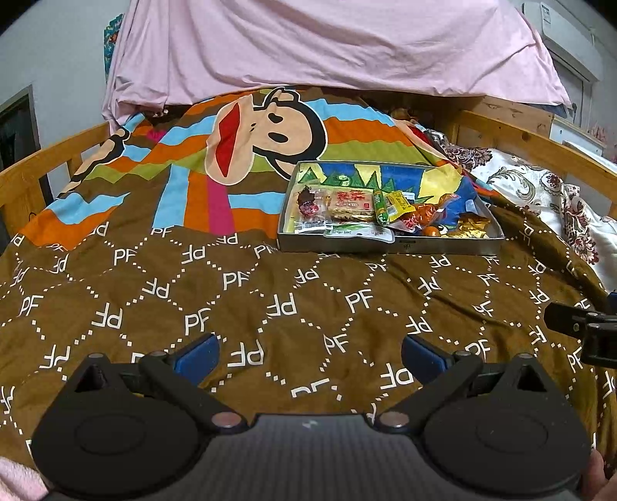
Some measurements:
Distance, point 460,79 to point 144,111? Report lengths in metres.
0.972
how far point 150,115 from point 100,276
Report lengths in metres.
0.705
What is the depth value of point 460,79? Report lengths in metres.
0.638
